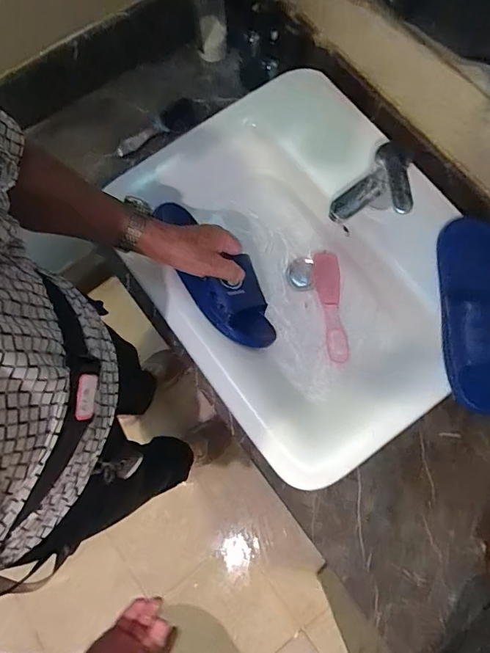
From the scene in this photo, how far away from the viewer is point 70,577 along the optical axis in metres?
1.305

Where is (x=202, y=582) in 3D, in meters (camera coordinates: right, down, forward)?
(-0.126, 0.750, 1.265)

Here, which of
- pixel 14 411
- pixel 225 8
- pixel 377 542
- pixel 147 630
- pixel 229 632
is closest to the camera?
pixel 14 411

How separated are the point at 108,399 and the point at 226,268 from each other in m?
0.225

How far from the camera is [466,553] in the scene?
1.973 feet

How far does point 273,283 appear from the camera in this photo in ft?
2.366

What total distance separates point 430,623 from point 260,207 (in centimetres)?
66.3

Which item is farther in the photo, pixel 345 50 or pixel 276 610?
pixel 276 610

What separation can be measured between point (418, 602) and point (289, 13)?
0.943 metres

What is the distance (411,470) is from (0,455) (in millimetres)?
551

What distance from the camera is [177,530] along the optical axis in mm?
1295

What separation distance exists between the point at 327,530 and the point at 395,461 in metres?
0.142

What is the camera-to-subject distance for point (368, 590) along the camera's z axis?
0.594 metres

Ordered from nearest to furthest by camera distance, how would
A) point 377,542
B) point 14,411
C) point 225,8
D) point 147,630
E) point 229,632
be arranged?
point 14,411 → point 147,630 → point 377,542 → point 225,8 → point 229,632

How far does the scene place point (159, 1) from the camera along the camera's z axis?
31.46 inches

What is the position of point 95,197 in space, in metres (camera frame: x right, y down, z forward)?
(-0.169, -0.146, 0.489)

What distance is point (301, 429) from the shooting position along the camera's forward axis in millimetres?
604

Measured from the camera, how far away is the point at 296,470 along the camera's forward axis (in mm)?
565

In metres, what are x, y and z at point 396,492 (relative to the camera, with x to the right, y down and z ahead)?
(0.222, 0.244, 0.632)

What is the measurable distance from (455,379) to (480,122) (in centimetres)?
33.7

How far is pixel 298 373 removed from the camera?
65.3 centimetres

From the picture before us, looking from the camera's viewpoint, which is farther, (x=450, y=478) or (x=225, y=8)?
(x=225, y=8)

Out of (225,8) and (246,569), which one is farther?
(246,569)
